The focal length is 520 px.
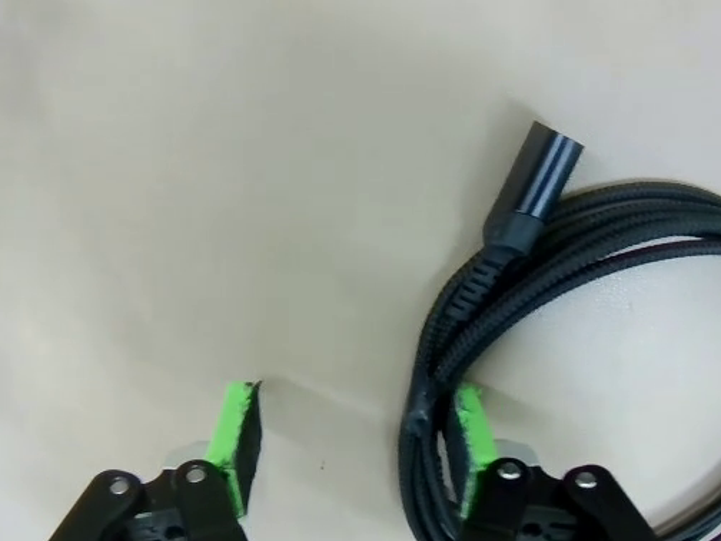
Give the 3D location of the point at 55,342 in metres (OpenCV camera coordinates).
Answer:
(-0.113, 0.027, 0.167)

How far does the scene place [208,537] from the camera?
82 mm

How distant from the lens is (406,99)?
12.8 cm

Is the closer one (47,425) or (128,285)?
(128,285)

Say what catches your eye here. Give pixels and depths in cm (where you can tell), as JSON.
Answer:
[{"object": "tabletop", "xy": [186, 165], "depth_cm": 13.9}, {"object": "cable", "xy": [597, 238]}, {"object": "short cylindrical plug", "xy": [540, 173], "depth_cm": 11.6}]

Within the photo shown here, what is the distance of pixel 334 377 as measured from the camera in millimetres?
159

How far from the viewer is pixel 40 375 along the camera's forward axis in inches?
6.83

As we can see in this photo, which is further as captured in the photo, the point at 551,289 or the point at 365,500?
the point at 365,500

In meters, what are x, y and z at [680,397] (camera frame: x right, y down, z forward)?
(0.111, 0.044, 0.151)

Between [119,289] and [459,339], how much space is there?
0.354 feet

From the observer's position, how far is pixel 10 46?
13.0cm

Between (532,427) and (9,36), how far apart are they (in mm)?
217

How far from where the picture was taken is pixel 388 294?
0.483ft

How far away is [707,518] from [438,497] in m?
0.121

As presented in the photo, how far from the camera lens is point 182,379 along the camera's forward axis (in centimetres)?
16.5

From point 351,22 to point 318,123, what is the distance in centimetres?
2.8

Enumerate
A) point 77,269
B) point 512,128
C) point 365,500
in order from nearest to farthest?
point 512,128, point 77,269, point 365,500

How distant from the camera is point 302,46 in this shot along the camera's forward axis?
126 millimetres
